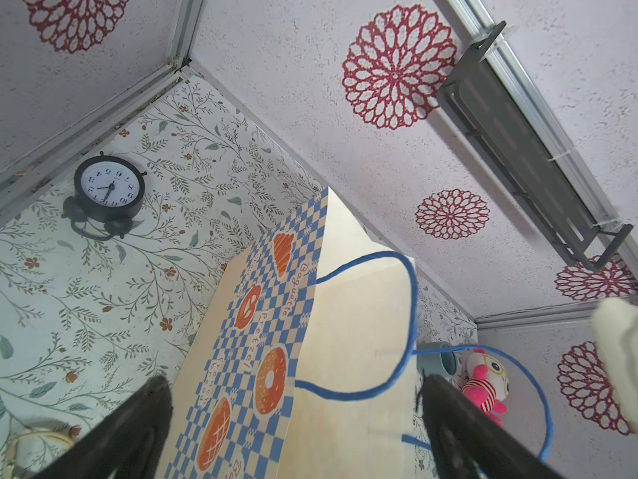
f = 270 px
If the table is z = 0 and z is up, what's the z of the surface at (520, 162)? 357 millimetres
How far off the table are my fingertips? 367 millimetres
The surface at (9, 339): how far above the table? 0 millimetres
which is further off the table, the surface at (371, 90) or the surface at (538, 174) the surface at (538, 174)
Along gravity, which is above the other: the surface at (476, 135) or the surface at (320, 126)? the surface at (476, 135)
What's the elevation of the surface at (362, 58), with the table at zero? 246 millimetres
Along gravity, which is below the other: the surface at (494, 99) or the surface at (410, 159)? the surface at (410, 159)
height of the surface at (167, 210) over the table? 0 millimetres
